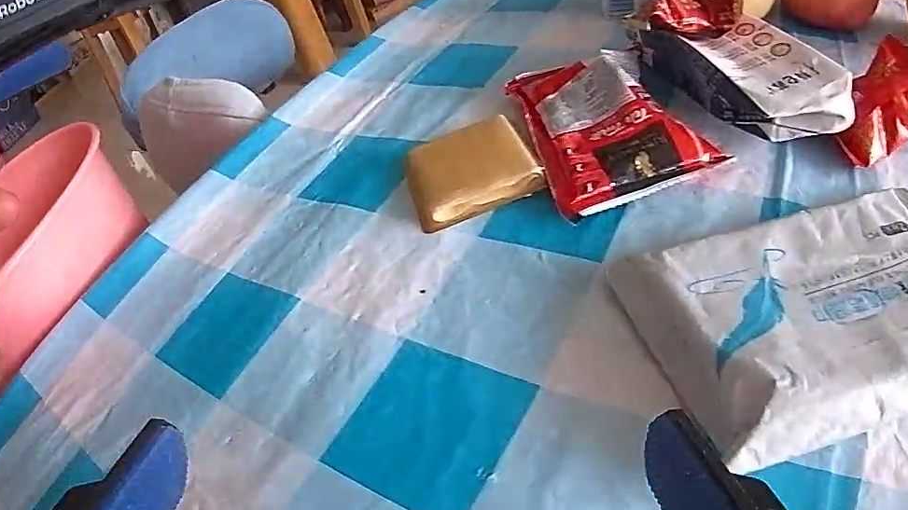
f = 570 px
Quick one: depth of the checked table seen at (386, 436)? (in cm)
Approx. 18.7 cm
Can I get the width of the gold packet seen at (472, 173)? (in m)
Approx. 0.060 m
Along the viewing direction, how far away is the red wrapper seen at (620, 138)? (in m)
Approx. 0.236 m
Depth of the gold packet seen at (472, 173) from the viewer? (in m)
Approx. 0.257 m
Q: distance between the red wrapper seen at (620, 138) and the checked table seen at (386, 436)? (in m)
Approx. 0.159 m
